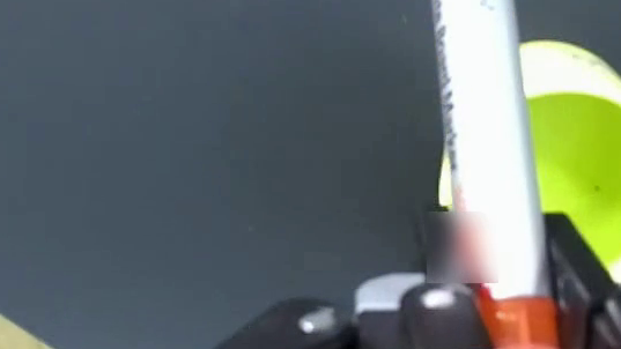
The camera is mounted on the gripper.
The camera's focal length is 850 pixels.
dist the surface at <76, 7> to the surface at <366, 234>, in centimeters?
~17.4 cm
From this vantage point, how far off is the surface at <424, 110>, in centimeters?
That's 38.8 cm.
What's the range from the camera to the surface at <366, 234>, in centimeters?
41.1 cm.
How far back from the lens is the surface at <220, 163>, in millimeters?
413 mm.
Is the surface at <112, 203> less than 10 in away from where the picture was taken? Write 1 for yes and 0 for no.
0
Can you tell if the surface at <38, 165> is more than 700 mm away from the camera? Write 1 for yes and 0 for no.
0
